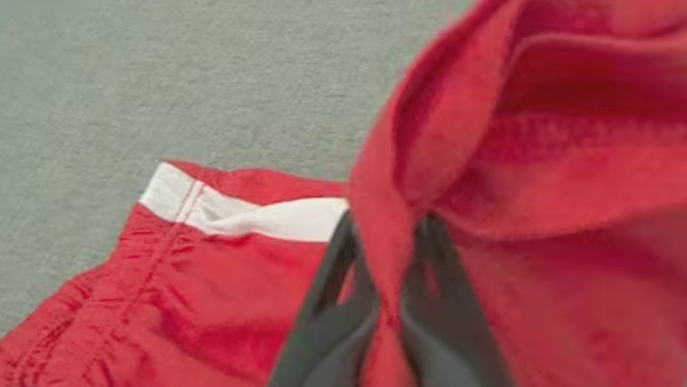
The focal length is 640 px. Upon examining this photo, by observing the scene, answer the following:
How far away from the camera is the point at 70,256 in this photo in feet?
0.87

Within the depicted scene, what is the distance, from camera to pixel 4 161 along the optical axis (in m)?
0.31

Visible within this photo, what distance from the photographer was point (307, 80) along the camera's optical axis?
0.27 meters

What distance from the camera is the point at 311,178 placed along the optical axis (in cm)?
23.9

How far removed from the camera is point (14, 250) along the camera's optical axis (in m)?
0.28

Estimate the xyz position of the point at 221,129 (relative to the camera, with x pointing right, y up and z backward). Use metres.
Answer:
(-0.052, 0.027, -0.269)

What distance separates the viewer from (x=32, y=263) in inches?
10.63

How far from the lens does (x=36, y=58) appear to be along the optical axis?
34.7 centimetres

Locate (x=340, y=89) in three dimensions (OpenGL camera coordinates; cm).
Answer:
(-0.1, 4.3, -25.8)

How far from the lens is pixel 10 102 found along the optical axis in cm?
33.2

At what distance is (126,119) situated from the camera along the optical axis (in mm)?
294
